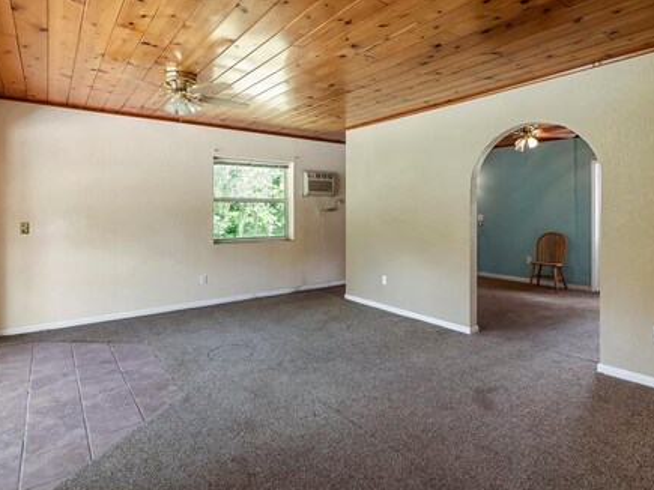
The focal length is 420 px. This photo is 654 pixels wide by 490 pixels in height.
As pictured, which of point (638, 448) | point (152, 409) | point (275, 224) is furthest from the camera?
point (275, 224)

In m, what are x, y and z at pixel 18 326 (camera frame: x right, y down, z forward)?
(-3.26, 0.87, 4.41)

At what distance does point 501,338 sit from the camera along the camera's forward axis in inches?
162

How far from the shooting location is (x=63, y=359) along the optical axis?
3.63m

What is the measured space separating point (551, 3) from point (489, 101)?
69.0 inches

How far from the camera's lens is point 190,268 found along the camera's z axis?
546 centimetres

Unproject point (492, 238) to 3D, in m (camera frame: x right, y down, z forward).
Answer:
(3.15, -0.13, 7.91)

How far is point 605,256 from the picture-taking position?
10.6 feet

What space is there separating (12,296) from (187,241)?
75.0 inches

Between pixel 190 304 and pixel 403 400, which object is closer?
pixel 403 400

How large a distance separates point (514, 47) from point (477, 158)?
53.2 inches

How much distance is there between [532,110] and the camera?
366cm

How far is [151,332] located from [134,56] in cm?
272

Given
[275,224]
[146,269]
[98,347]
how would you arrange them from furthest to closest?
[275,224], [146,269], [98,347]

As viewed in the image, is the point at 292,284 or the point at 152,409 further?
the point at 292,284

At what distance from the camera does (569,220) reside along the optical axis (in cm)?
682

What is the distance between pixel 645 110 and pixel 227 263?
4.79 metres

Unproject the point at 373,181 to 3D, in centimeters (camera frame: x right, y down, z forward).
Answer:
(61, -83, 541)

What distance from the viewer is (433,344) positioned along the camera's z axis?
3958 millimetres

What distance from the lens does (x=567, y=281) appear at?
689 cm

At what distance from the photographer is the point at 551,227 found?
23.2 feet

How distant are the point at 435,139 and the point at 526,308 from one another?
256 centimetres

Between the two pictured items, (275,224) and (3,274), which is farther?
(275,224)
